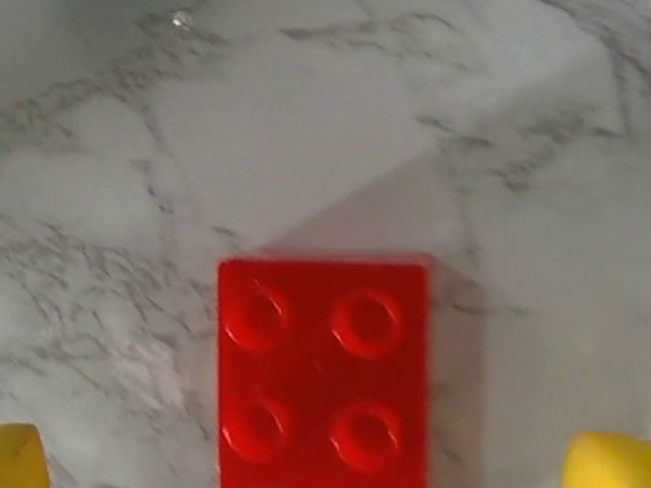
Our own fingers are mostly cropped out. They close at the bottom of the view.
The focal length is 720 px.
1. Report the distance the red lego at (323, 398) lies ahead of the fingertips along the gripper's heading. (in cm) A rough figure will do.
around 1 cm
